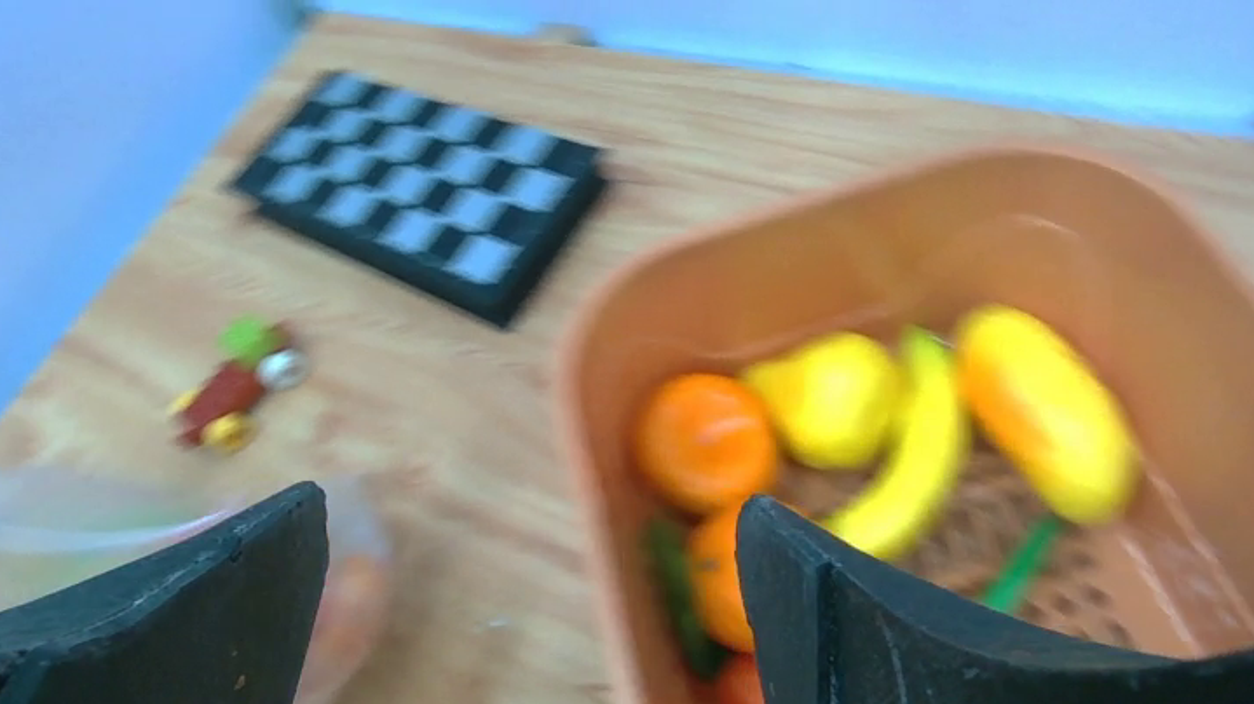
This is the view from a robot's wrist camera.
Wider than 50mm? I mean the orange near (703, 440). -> yep
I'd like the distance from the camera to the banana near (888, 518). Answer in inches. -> 14.9in
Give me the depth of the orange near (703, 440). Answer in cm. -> 40.0cm
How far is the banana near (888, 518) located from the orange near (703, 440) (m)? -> 0.100m
